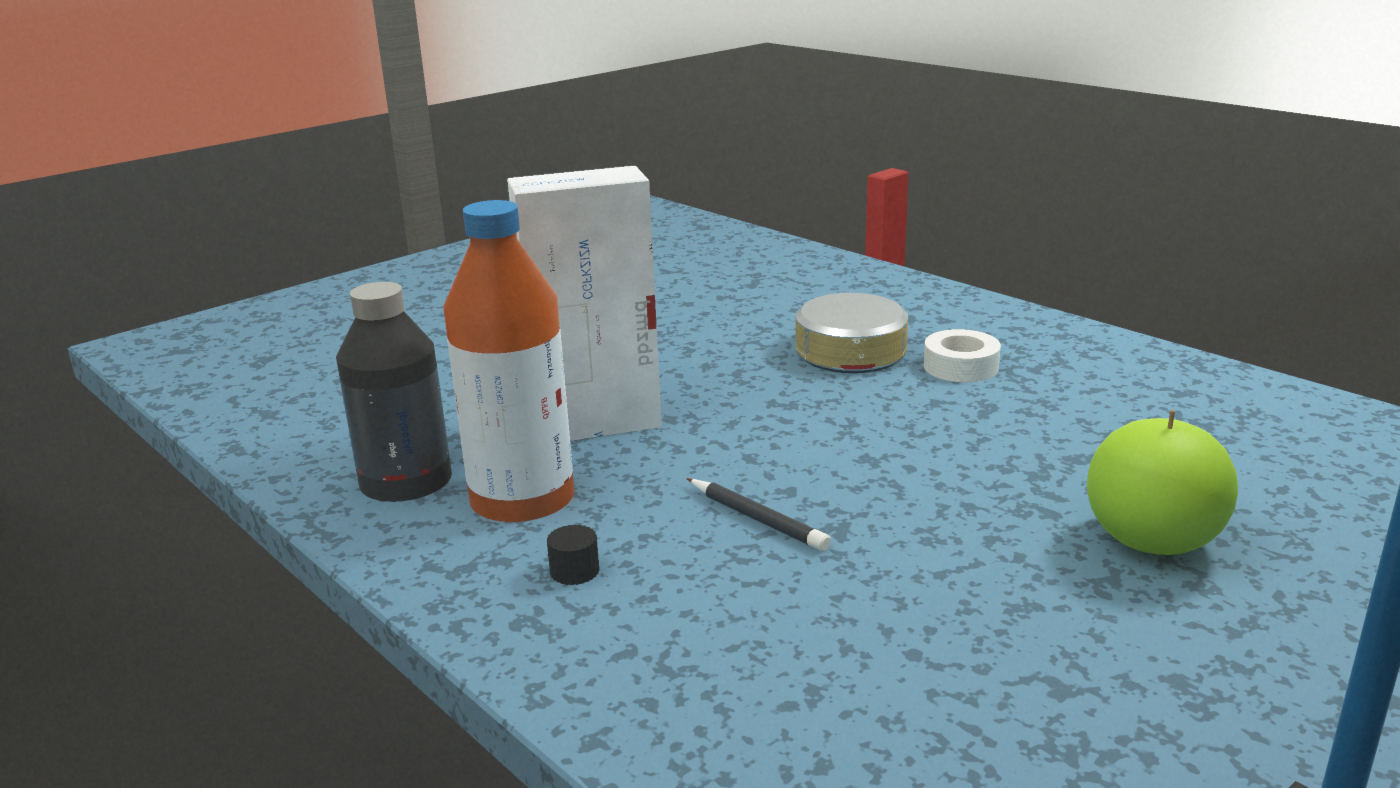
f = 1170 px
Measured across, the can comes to 82mm.
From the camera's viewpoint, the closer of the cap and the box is the cap.
